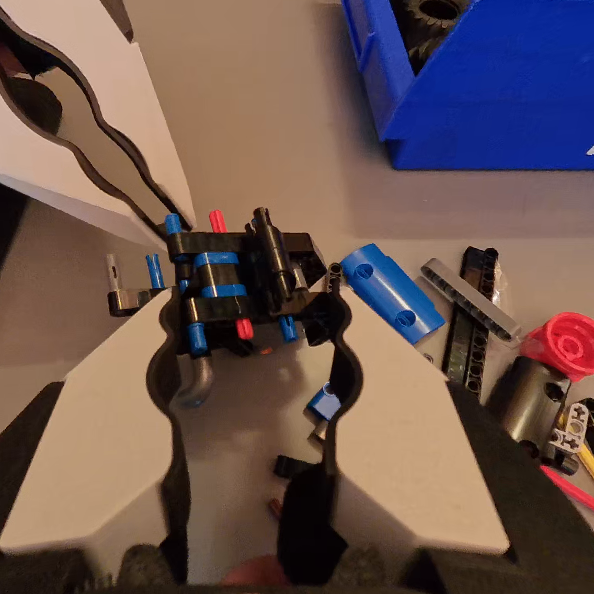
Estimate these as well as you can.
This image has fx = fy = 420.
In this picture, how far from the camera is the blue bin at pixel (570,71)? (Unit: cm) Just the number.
22.2
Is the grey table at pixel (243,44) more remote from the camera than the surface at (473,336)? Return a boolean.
true
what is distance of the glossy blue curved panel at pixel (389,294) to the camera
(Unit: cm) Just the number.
21.6
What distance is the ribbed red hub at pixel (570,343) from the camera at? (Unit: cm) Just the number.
21.5
